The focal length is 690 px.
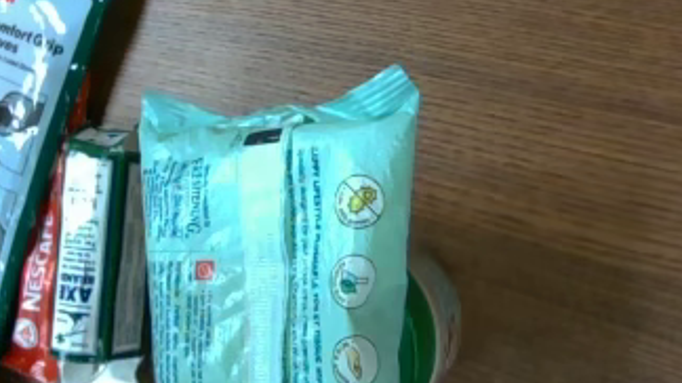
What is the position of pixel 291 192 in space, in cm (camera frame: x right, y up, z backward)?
(-1.2, 0.0, -16.7)

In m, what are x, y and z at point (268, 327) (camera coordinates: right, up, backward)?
(-0.018, -0.034, -0.168)

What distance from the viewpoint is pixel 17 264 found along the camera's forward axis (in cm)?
31.2

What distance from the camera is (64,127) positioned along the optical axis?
0.306 meters

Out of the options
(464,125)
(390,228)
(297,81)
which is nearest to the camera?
(390,228)

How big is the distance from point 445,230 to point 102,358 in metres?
0.152

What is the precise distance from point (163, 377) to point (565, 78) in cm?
17.4

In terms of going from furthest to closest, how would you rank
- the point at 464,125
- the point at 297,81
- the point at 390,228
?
the point at 297,81 → the point at 464,125 → the point at 390,228

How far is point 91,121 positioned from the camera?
1.047 feet

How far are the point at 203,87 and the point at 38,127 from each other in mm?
79

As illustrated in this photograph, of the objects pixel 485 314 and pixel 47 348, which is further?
pixel 47 348

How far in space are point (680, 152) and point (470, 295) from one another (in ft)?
0.284

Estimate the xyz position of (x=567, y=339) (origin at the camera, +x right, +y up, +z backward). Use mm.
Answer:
(80, -53, -248)

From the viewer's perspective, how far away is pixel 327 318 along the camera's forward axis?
0.535ft

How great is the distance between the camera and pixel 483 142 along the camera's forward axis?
26.2 cm

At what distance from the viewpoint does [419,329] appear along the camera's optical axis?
0.638 feet

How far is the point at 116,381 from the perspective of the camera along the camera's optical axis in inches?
11.52

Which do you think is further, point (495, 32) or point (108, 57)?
point (108, 57)

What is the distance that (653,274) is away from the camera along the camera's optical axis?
0.241m

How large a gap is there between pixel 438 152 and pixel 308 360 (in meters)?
0.125

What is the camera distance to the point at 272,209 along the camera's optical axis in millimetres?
169

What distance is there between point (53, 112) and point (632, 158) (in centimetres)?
24.0

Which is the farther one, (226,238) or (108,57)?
(108,57)
